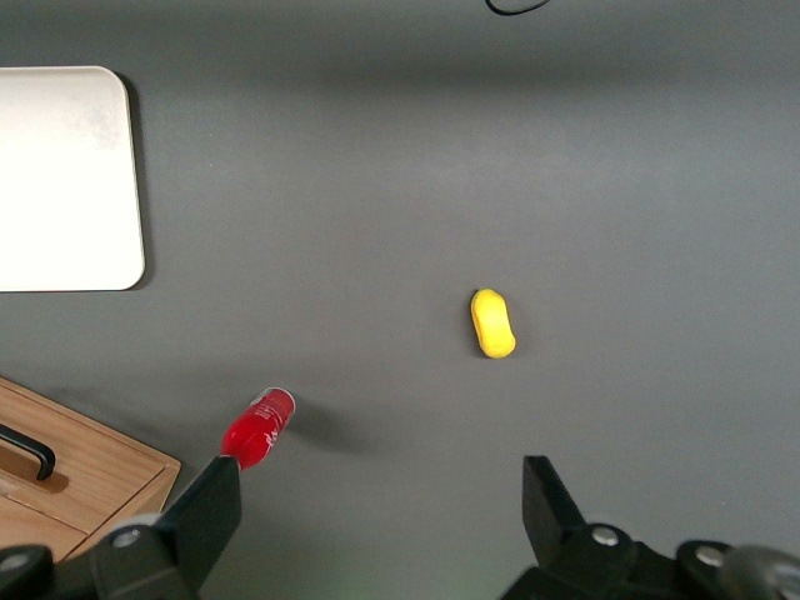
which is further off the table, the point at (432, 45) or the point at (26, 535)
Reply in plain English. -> The point at (26, 535) is higher.
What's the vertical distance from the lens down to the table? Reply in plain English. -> It's 609 millimeters up.
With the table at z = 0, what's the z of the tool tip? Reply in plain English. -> The drop is 465 millimeters.
